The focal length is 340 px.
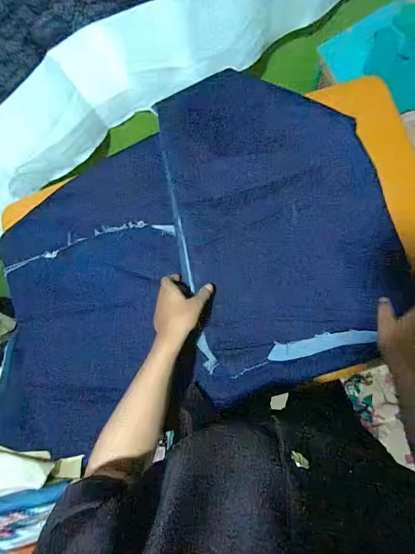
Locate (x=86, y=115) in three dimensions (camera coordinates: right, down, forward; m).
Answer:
(-0.240, -0.317, 0.670)

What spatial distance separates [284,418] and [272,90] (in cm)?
55.3

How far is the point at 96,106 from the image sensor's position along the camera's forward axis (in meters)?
0.67

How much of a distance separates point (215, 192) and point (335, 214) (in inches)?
8.01

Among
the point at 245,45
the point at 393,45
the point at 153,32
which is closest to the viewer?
the point at 153,32

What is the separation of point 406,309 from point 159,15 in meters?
0.60

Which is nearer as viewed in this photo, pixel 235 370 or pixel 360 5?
pixel 235 370

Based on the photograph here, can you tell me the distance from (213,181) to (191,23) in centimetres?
25.6

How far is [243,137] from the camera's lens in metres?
0.60

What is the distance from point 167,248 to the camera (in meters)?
0.61

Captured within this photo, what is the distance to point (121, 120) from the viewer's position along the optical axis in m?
0.72

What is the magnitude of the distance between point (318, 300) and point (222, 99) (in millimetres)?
394

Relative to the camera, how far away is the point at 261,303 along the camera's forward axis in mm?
587

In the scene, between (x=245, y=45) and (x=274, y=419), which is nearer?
(x=274, y=419)

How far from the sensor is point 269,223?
1.941ft

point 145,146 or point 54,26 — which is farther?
point 145,146

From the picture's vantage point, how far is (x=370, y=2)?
773 millimetres

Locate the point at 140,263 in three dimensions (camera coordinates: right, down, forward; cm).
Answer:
(-12.5, -2.3, 61.8)

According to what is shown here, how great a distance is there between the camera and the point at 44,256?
61.5 cm

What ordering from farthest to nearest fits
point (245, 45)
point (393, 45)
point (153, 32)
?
point (393, 45), point (245, 45), point (153, 32)

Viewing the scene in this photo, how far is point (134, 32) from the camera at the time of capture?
582 mm

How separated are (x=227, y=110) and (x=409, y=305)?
44.1 centimetres

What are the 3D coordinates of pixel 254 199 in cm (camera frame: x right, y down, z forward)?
(7.9, -13.2, 59.3)
